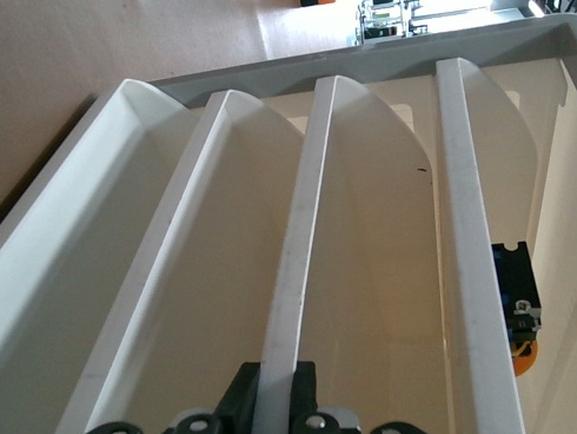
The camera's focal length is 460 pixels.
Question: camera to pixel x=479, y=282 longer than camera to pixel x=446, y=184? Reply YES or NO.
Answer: NO

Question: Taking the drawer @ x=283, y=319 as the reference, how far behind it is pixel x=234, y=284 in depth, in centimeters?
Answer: 10.0 cm

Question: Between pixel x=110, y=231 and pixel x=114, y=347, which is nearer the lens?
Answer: Pixel x=114, y=347

